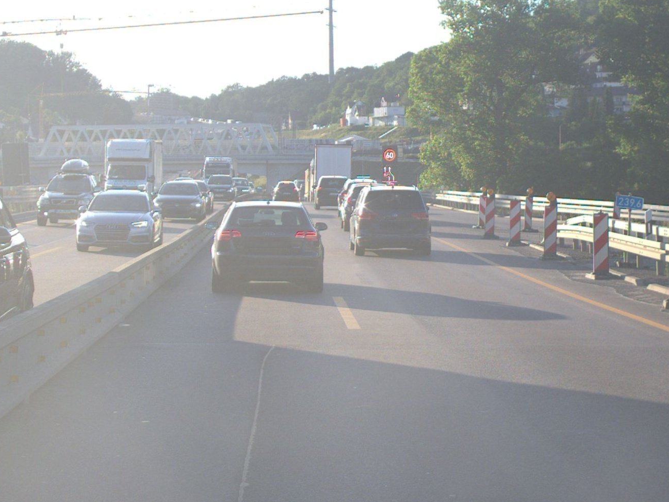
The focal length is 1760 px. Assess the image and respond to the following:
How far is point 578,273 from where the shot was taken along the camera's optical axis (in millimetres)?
33927

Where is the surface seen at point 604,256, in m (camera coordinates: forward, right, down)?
(39.18, 5.99, 0.13)

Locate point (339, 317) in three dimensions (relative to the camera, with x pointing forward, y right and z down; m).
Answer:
(22.08, 0.06, 0.83)

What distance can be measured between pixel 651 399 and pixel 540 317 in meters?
8.64

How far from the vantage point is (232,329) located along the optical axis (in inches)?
793

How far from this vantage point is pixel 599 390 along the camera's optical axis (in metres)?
14.3

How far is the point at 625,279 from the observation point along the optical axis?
31689 mm

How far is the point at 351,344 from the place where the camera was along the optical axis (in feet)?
60.6

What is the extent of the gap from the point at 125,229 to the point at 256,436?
100 ft

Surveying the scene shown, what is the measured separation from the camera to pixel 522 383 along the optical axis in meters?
14.8

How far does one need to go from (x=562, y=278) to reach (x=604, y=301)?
19.2 ft

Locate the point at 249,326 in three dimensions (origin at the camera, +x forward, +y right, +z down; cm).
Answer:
(2070, -100, 88)

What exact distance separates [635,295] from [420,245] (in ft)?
41.7

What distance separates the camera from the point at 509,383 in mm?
14811

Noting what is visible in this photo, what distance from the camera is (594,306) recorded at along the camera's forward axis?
2473 centimetres

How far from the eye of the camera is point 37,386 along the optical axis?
12.9m

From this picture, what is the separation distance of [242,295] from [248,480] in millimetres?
16550
